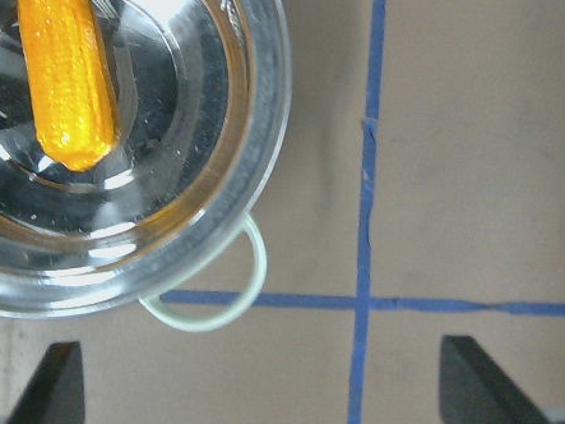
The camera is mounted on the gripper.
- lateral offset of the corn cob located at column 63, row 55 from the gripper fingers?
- Left by 9.7 cm
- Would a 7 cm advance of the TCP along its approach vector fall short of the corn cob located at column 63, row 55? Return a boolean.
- True
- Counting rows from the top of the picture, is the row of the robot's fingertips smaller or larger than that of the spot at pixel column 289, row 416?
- Smaller
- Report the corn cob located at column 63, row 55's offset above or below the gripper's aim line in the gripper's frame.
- Up by 8.8 cm
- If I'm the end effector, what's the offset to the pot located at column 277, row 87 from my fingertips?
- Right by 1.9 cm; up by 7.1 cm; forward by 14.0 cm
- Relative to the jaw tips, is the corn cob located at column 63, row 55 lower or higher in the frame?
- Higher
